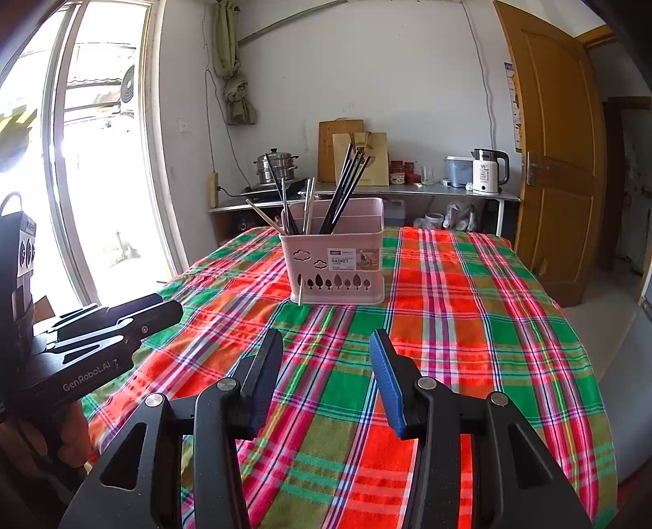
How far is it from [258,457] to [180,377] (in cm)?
14.9

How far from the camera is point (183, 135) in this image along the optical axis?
1175 mm

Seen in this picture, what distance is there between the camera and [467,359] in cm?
23.9

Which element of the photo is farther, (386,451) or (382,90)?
(382,90)

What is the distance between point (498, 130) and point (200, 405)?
1.906 m

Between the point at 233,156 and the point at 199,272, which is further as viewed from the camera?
the point at 233,156

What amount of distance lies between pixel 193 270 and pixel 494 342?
60.1 centimetres

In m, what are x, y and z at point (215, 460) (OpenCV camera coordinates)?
(-0.027, 0.046, 0.045)

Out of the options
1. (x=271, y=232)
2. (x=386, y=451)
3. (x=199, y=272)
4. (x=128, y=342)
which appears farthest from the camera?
(x=271, y=232)

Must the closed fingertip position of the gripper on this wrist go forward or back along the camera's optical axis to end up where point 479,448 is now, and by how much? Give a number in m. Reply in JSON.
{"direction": "back", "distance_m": 0.076}

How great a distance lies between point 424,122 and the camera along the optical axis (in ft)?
4.338

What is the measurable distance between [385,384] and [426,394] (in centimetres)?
2.0

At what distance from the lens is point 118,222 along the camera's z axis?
9.153 feet

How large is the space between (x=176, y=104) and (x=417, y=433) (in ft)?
5.630

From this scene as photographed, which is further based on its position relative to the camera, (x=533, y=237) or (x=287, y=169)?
(x=287, y=169)

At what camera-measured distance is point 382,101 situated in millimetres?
1340

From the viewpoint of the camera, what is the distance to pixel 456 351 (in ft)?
0.834

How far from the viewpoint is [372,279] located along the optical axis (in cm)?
35.4

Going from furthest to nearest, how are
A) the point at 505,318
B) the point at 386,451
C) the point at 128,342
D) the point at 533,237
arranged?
the point at 533,237
the point at 505,318
the point at 386,451
the point at 128,342

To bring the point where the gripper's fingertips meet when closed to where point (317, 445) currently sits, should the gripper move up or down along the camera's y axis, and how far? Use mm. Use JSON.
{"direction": "down", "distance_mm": 113}

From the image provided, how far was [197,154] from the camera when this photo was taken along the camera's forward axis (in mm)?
1316

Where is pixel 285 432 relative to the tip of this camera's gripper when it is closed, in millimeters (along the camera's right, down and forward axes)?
(-36, 109, 64)

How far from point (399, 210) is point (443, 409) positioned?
1.566 meters

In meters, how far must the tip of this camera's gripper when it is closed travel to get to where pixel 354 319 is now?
0.213

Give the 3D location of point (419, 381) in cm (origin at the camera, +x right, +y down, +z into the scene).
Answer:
(3.3, 3.7, 7.6)

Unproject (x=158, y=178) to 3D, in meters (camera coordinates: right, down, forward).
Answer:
(-0.966, -0.554, 1.155)

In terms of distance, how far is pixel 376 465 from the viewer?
0.511ft
